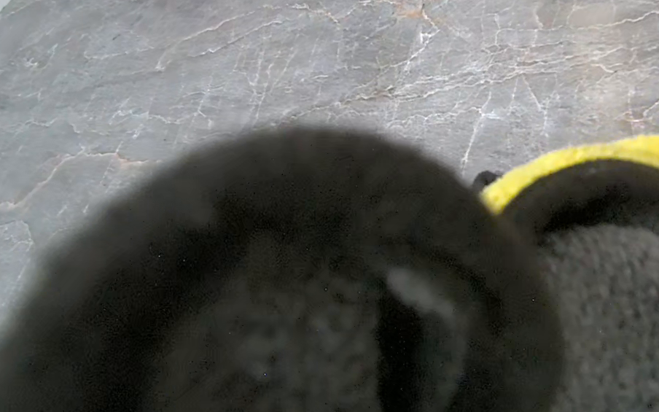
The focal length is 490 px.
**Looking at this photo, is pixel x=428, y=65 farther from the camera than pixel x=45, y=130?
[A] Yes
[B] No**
[B] No

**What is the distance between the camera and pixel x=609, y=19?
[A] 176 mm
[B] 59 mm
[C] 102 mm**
[A] 176 mm

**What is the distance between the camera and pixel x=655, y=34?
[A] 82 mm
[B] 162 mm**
[B] 162 mm

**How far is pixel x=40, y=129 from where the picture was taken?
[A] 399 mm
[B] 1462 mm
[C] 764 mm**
[A] 399 mm

